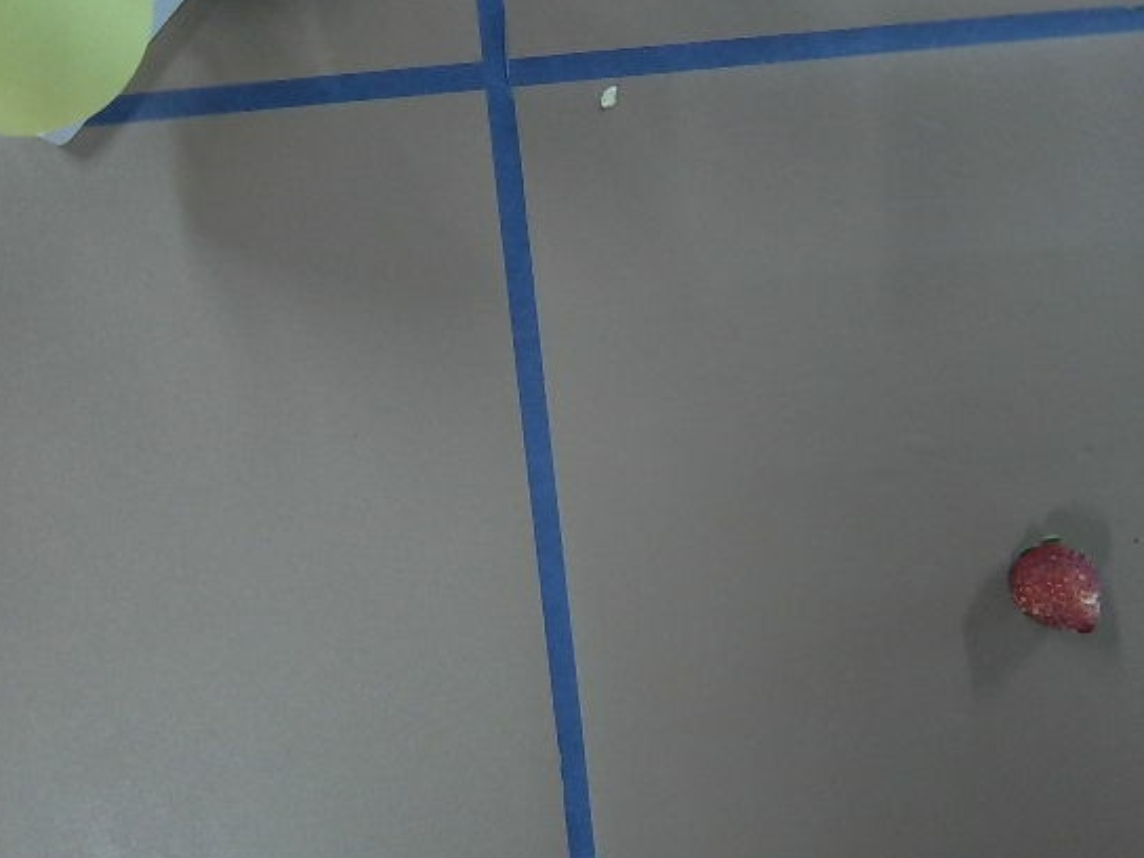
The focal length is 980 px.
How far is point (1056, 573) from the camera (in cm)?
34.6
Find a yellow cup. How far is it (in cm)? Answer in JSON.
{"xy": [43, 22], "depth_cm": 23.9}
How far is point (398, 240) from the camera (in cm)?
35.2
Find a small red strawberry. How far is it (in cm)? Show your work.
Pixel: (1056, 583)
Edge pixels: (1037, 621), (1079, 553)
Apparent size = √((1079 - 1037)² + (621 - 553)²) = 80 px
Actual size ≈ 2.8 cm
Distance from the camera = focal length · actual size / apparent size = 980 · 2.8 / 80 = 34.3 cm
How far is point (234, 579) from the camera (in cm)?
35.8
